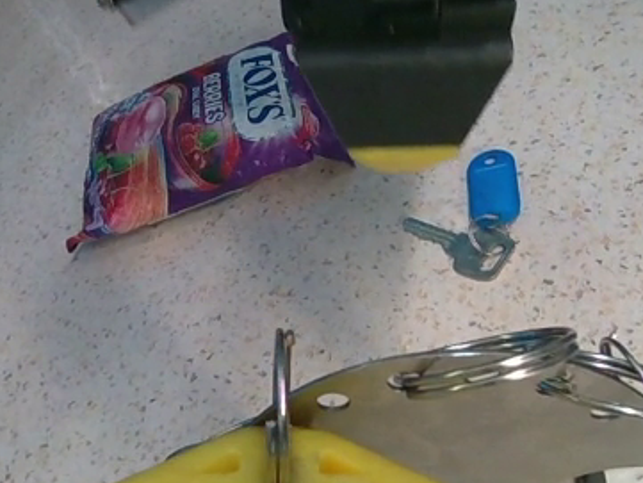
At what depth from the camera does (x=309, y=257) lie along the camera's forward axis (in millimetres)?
333

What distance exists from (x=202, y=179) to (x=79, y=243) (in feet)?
0.26

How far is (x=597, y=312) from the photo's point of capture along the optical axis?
0.26 meters

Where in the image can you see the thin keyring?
(280,387)

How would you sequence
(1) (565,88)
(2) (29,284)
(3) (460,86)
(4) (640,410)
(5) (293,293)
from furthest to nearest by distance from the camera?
(2) (29,284) → (1) (565,88) → (5) (293,293) → (3) (460,86) → (4) (640,410)

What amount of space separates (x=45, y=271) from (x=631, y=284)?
306mm

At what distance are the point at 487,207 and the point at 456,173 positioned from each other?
0.110 feet

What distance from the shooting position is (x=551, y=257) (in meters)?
0.29

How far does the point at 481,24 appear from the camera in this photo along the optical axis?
7.34 inches

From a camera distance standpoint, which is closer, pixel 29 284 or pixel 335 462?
pixel 335 462

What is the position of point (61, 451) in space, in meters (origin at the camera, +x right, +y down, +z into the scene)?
(-0.118, 0.095, 0.309)

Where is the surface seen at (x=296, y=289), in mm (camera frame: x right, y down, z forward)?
(-12, 22, 322)

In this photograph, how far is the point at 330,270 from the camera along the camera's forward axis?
0.32 metres

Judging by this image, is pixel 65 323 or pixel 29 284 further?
pixel 29 284

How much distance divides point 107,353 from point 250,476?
0.28 meters

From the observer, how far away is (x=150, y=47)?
1.737ft

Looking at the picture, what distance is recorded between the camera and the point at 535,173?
12.44 inches

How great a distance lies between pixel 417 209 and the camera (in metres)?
0.33
